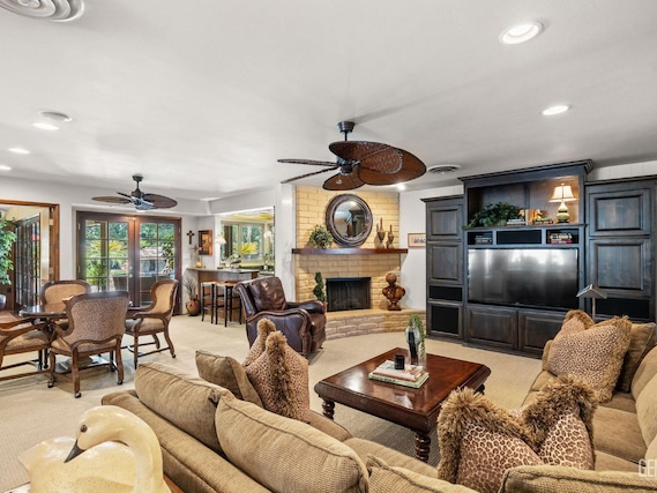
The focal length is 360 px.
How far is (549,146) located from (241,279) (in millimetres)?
5057

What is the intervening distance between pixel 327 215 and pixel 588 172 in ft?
11.6

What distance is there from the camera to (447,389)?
2.39 metres

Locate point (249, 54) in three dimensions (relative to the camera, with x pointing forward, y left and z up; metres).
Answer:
(1.93, 0.42, 1.03)

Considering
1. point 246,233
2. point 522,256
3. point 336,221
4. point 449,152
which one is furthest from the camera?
point 246,233

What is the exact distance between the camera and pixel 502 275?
4924mm

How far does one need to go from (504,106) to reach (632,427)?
7.01 ft

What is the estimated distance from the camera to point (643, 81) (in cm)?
236

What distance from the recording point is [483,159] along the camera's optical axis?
4337mm

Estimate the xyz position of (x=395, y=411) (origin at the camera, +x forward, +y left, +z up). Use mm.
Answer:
(2101, -380, -948)

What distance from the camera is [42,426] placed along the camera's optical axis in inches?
103

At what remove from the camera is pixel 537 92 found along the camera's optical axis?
2510mm

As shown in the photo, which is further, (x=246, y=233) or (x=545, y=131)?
(x=246, y=233)

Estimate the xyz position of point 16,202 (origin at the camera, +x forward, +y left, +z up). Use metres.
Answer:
(4.86, 4.33, 0.61)

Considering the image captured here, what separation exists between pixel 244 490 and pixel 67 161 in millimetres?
4457

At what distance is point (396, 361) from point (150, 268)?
19.4 ft

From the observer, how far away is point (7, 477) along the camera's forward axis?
6.70ft

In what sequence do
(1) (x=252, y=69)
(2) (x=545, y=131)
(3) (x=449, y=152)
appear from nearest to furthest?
(1) (x=252, y=69) → (2) (x=545, y=131) → (3) (x=449, y=152)

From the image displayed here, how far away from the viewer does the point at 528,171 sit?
4.71 meters

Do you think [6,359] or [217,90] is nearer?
[217,90]

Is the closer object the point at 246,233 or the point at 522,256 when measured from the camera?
the point at 522,256

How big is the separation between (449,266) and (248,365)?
4.27m

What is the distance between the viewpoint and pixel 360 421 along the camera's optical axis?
2.78 metres
